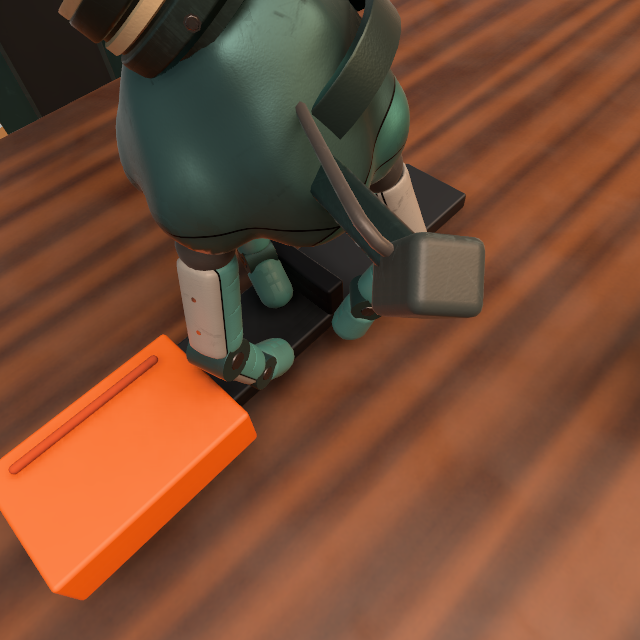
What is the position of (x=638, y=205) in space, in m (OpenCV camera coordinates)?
(0.208, -0.075, 0.333)

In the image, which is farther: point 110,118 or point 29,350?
point 110,118

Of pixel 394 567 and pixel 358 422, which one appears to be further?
pixel 358 422

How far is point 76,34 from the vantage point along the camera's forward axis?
0.575 metres

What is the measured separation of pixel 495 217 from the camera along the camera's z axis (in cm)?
33.4

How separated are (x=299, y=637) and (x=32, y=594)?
0.118 metres

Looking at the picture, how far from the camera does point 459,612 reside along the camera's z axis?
0.209 m

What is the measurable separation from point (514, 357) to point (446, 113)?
0.730 ft

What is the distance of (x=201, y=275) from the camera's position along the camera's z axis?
0.552 feet

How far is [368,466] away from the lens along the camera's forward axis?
245 millimetres

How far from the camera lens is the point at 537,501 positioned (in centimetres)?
23.2

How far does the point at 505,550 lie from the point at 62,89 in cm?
68.6

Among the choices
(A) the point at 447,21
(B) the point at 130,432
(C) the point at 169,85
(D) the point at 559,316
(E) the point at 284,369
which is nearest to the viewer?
(C) the point at 169,85

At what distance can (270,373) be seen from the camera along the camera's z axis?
238mm

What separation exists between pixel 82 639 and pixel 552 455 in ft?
0.728

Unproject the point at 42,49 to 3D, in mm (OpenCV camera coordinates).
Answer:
(-320, -312, 588)

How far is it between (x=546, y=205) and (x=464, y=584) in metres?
0.241

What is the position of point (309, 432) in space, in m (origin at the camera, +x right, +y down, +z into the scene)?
(-0.005, 0.057, 0.257)

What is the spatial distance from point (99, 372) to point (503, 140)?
0.320 meters

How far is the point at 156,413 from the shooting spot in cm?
20.9

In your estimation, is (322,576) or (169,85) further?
(322,576)

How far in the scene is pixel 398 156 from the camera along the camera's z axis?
173 millimetres

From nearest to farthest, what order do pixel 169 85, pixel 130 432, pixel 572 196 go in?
1. pixel 169 85
2. pixel 130 432
3. pixel 572 196
